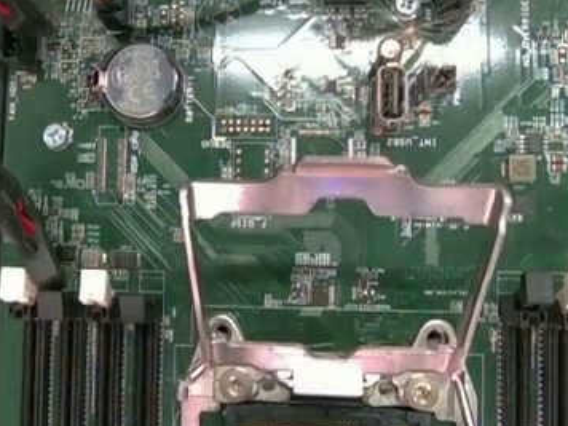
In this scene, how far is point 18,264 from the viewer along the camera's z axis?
167 millimetres

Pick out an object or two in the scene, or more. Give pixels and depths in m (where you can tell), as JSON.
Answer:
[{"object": "cpu cover", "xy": [343, 181]}, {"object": "motherboard", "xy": [560, 107], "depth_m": 0.169}]

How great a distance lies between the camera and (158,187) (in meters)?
0.170

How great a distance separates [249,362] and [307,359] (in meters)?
0.015

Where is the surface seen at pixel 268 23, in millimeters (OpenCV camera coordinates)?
(-4, -52, 172)

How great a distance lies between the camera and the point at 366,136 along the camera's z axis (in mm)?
170

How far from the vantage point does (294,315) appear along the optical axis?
0.549ft

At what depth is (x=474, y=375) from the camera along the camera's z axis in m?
0.164

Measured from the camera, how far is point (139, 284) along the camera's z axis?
16.9cm

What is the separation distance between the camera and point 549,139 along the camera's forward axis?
0.169 m

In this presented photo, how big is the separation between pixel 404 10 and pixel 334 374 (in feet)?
0.316

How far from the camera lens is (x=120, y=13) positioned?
0.554 ft

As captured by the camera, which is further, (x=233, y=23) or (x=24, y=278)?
(x=233, y=23)

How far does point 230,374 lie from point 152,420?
0.025 metres

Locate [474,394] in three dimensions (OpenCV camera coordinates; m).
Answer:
(0.048, 0.046, 0.164)
